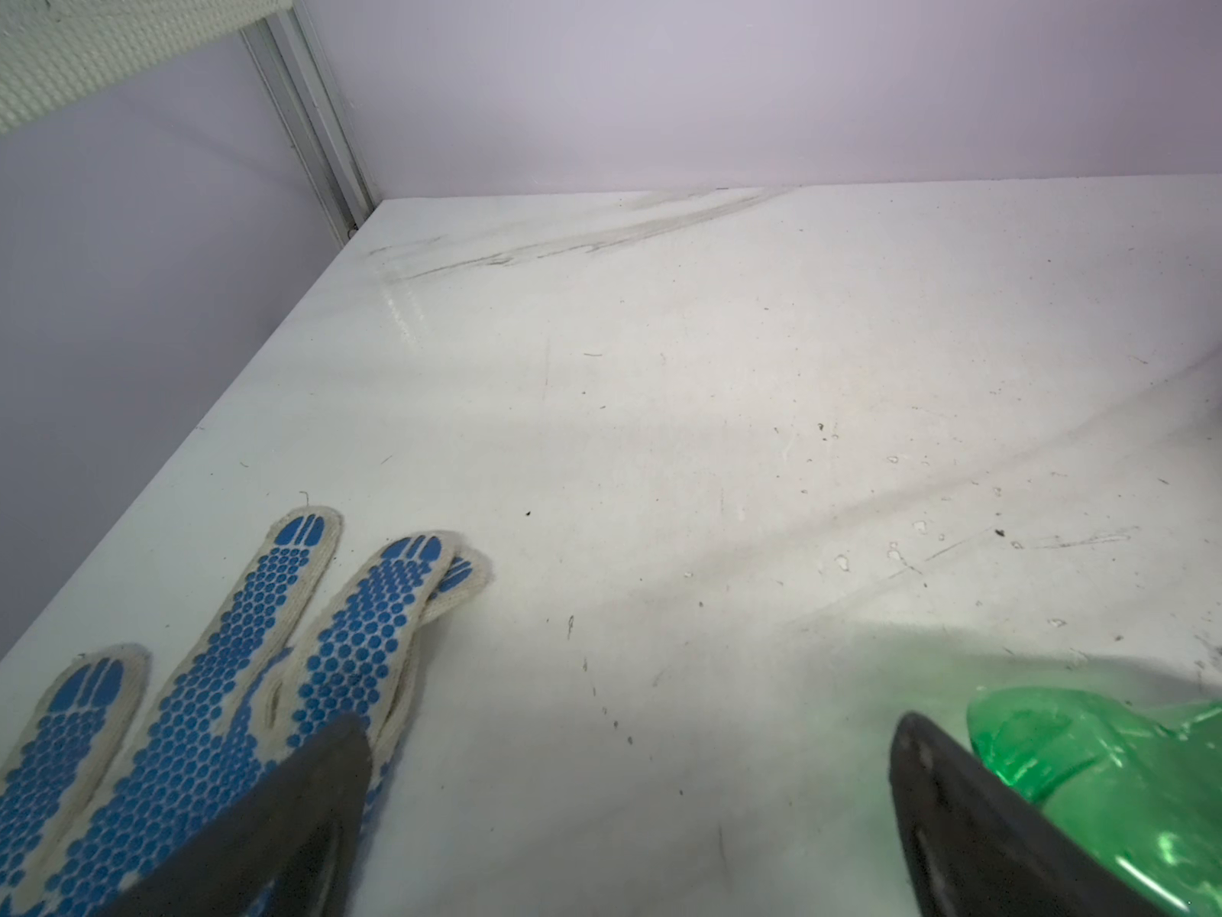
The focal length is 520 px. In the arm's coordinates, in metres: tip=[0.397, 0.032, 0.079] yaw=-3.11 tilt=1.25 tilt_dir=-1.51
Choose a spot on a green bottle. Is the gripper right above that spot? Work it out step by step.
Green bottle: pixel (1221, 800)
Going straight down, the gripper lands at: (650, 828)
Gap right in the image ≈ 0.119 m
Gap up in the image ≈ -0.005 m (measured parallel to the ground, though from here the point appears above the landing spot)
Image right, in the arm's axes = (cos(yaw), sin(yaw)) = (cos(-3.11), sin(-3.11)) = (-1.000, -0.032)
Image up, in the arm's axes = (-sin(yaw), cos(yaw)) = (0.032, -1.000)
Move = gap right · image right + gap up · image up = 0.119 · (-1.000, -0.032) + (-0.005) · (0.032, -1.000) = (-0.119, 0.001) m
Goal = tip + move = (0.397, 0.032) + (-0.119, 0.001) = (0.278, 0.033) m
Distance to move = √((-0.119)² + 0.001²) = 0.119 m
Lined up (within 0.02 m)? 0.119 ≥ 0.02, so no
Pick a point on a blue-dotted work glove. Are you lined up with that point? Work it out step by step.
Blue-dotted work glove: pixel (65, 832)
Going straight down, the gripper lands at: (650, 828)
Gap right in the image ≈ -0.162 m
Gap up in the image ≈ 0.001 m
Image right, in the arm's axes = (cos(yaw), sin(yaw)) = (cos(-3.11), sin(-3.11)) = (-1.000, -0.032)
Image up, in the arm's axes = (-sin(yaw), cos(yaw)) = (0.032, -1.000)
Move = gap right · image right + gap up · image up = -0.162 · (-1.000, -0.032) + 0.001 · (0.032, -1.000) = (0.162, 0.004) m
Goal = tip + move = (0.397, 0.032) + (0.162, 0.004) = (0.559, 0.036) m
Distance to move = √(0.162² + 0.004²) = 0.162 m
Lined up (within 0.02 m)? 0.162 ≥ 0.02, so no
